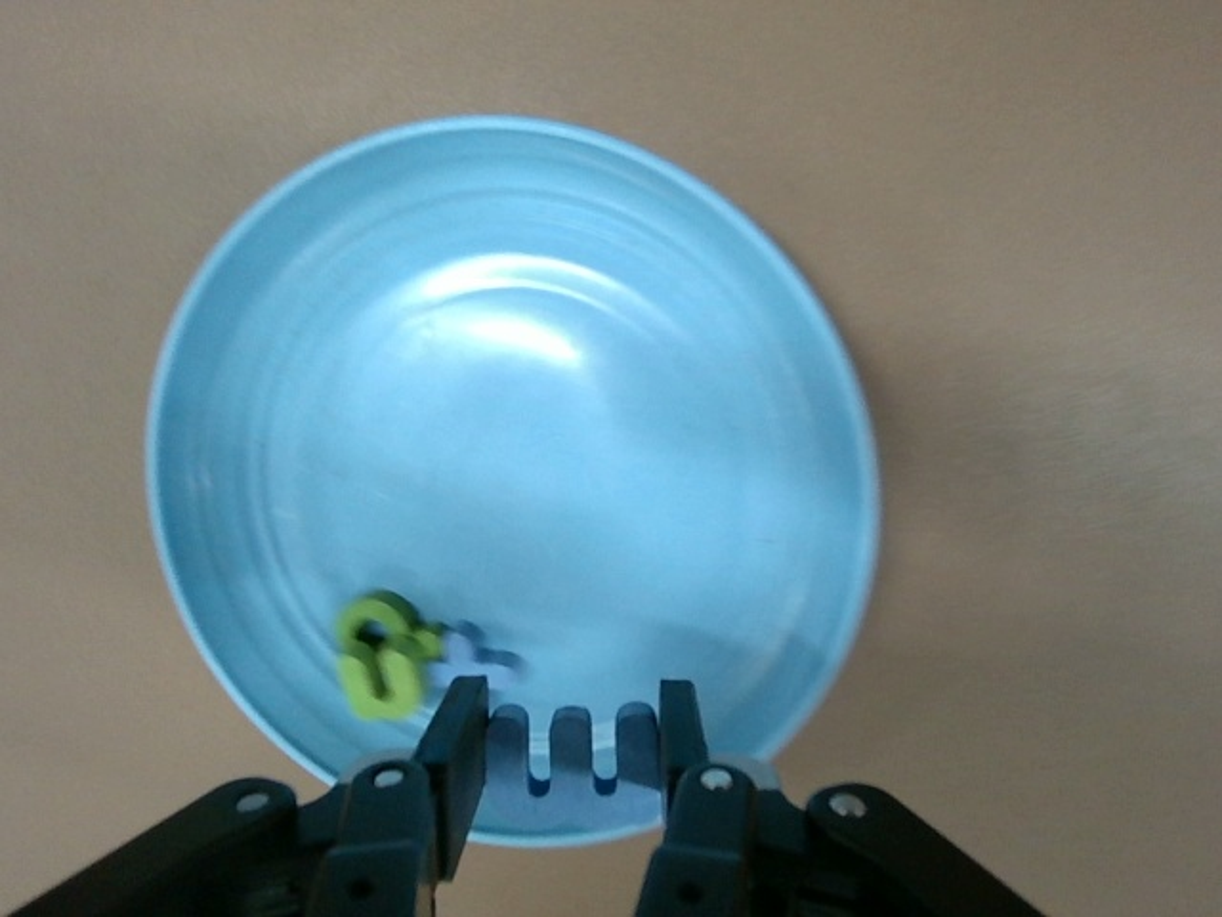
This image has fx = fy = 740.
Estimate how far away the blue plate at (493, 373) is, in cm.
20.0
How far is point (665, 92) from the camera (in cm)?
19.4
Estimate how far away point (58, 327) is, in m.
0.232
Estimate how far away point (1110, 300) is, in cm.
19.0
